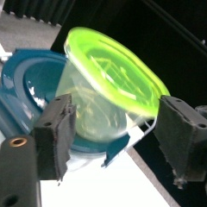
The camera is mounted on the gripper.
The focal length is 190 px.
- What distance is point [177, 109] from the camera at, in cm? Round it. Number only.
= 9
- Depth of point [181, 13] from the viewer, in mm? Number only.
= 1086
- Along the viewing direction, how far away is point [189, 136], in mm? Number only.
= 77
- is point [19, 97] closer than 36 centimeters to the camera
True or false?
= True.
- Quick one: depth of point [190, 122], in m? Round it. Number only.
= 0.08
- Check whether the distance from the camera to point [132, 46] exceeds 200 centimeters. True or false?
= False.
